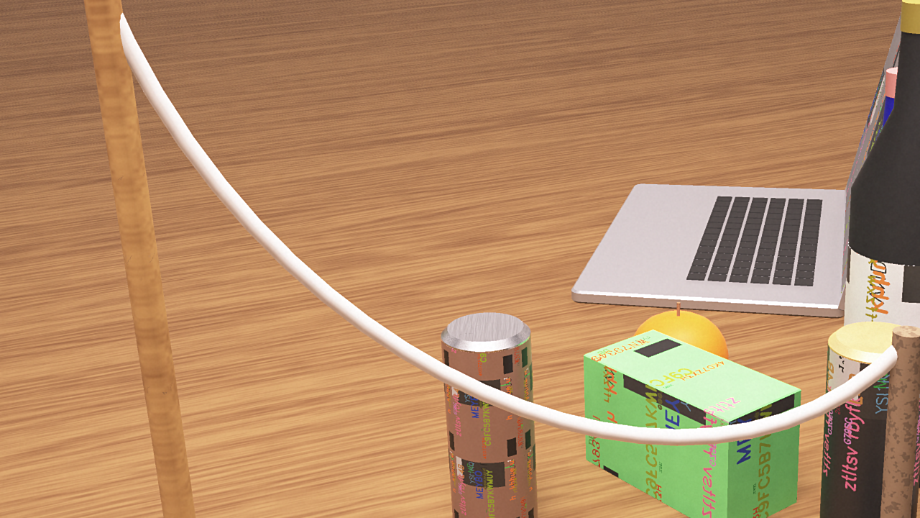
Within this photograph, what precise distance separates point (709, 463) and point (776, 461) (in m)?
0.046

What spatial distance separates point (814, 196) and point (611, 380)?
2.071ft

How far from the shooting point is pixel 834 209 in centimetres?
129.1

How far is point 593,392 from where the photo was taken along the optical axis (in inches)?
32.03

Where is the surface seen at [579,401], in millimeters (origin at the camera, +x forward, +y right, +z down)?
(925, 90, 107)

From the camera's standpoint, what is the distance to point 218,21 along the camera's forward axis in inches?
117.28

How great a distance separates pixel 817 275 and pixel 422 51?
56.42 inches

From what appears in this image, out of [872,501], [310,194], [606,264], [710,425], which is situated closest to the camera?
[872,501]

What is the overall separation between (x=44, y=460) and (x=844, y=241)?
2.419 ft

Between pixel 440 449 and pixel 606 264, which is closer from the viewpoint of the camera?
pixel 440 449

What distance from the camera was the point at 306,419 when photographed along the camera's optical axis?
0.921m

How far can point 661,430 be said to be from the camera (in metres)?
0.562

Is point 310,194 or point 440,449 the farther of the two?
point 310,194

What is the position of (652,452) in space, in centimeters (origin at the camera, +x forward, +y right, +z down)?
(77.8, 12.1, 12.2)

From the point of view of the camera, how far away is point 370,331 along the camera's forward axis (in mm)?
540

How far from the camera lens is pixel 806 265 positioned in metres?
1.136

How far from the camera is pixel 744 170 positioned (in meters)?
1.495
